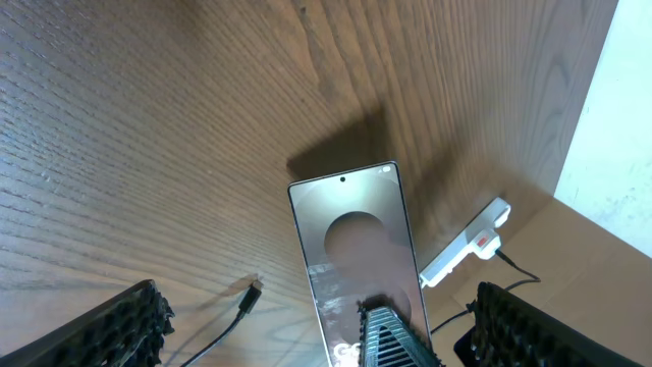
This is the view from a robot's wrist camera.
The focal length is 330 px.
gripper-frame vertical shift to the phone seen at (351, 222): Down 0.05 metres
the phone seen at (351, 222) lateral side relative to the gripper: Right
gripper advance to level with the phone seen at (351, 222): 0.12 metres
